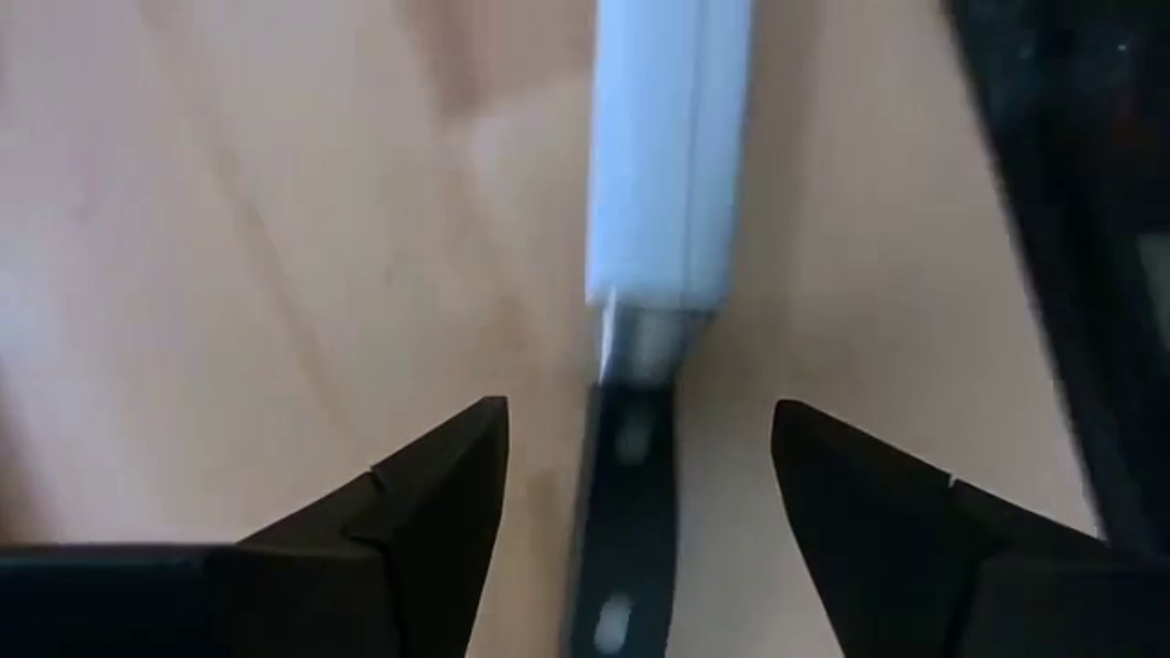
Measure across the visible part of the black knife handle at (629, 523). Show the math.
Physical span ≈ 1.7 cm
Edge pixels: (577, 518), (675, 528)
Span in pixels = √((675 - 577)² + (528 - 518)²) = 99 px
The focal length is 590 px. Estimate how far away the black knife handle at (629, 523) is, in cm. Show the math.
Distance = focal length × physical span / span in pixels = 590 × 1.7 / 99 = 10.1 cm
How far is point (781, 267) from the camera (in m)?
0.111
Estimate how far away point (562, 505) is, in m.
0.119
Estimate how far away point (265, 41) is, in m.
0.106
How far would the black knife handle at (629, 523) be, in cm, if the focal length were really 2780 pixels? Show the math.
Distance = focal length × physical span / span in pixels = 2780 × 1.7 / 99 = 47.7 cm
